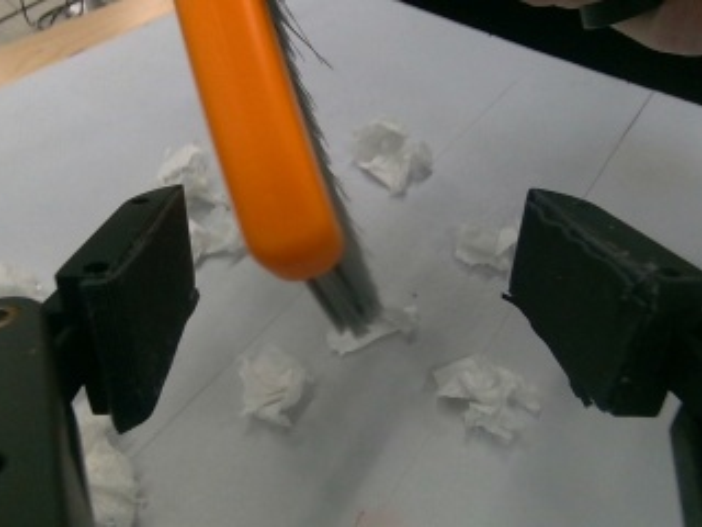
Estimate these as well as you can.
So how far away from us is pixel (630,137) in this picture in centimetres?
About 36 cm.
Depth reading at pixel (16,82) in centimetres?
About 35 cm from the camera.
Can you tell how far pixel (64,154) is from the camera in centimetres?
30 cm, roughly.
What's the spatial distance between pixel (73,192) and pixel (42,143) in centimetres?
Around 6 cm, point to point.
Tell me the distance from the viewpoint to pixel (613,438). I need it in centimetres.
About 21 cm from the camera.
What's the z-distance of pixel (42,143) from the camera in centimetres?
That's 31 cm.
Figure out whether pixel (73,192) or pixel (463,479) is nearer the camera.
Should be pixel (463,479).
